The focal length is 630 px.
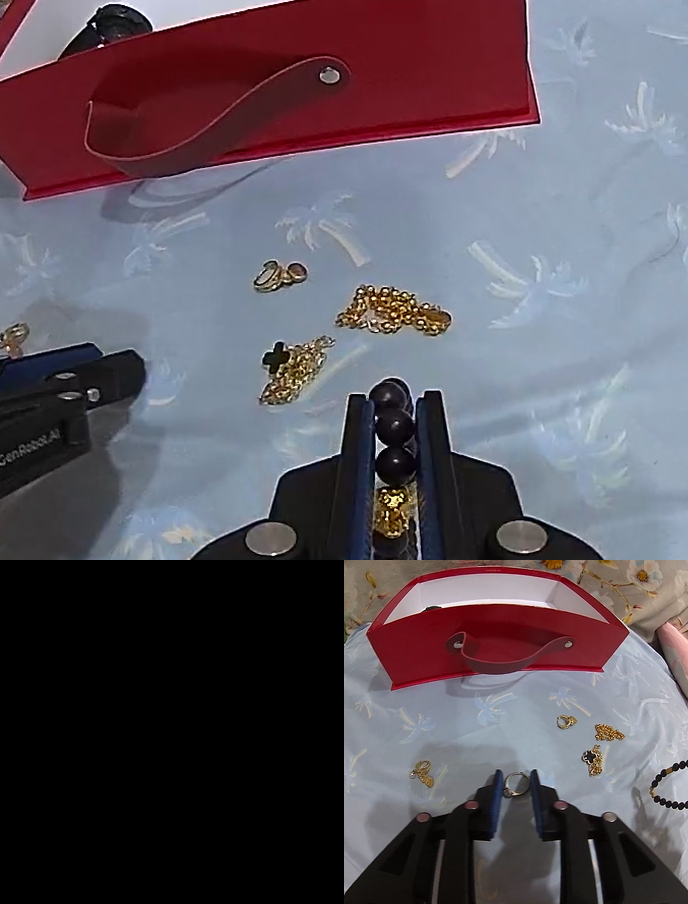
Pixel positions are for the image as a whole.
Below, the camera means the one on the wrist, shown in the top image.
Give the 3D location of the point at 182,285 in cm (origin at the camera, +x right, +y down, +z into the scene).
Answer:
(-7.7, 0.2, 29.4)

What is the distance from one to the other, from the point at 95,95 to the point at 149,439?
18.2 centimetres

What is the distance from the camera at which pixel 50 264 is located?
0.331 m

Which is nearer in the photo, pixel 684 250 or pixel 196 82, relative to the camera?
pixel 684 250

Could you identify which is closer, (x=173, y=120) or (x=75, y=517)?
(x=75, y=517)

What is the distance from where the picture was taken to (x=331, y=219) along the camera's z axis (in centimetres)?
29.7

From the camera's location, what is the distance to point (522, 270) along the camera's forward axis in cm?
25.2

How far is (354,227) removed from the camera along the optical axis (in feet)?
0.952

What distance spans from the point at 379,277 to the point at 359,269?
0.011 metres

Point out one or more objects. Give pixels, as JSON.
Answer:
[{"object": "beaded bracelet", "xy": [394, 463]}]

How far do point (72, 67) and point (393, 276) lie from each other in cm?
19.5

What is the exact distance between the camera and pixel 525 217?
27.0cm

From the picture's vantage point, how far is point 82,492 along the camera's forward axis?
232 mm

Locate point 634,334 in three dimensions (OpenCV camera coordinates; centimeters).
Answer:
(10.9, 2.1, 21.9)

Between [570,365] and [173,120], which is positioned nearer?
[570,365]

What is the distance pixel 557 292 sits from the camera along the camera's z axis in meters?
0.240

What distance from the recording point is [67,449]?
0.167 m

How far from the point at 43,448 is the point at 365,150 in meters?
0.222
